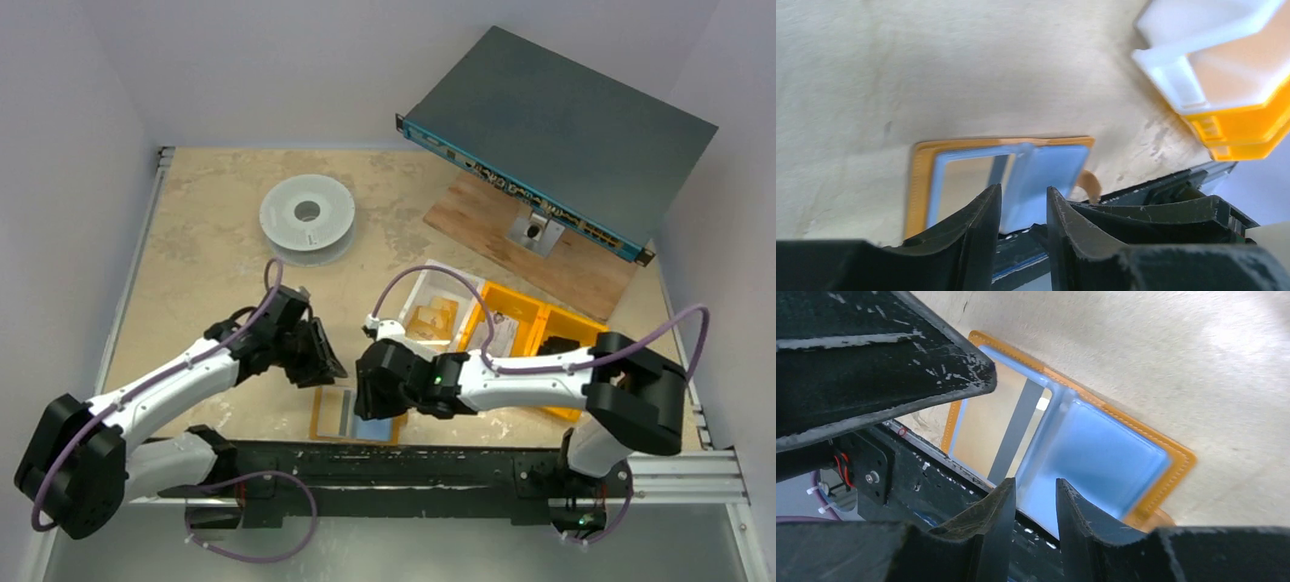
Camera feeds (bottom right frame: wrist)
How far is the card holder at pixel (1097, 454) from where the fingertips are?
About 4.1 centimeters.
